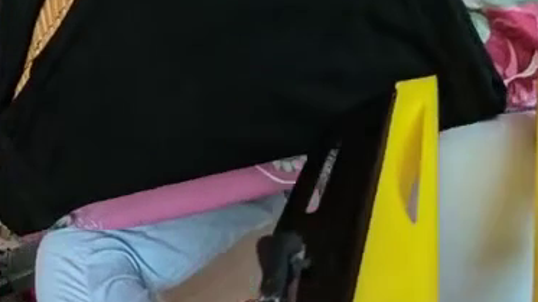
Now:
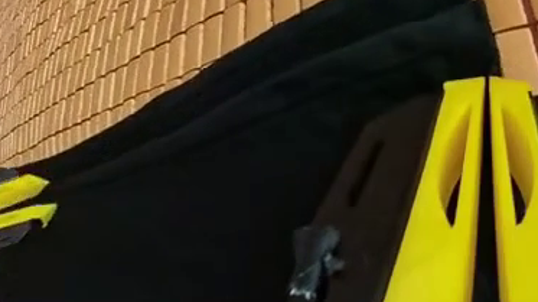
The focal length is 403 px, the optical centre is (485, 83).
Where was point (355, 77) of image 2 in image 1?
out of view
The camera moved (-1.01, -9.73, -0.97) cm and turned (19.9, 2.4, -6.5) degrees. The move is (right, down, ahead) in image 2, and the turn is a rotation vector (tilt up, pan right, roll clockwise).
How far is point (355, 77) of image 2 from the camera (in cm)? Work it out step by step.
Same point in image 1: out of view, so can't triangulate
Estimated depth ≈ 20.1 cm
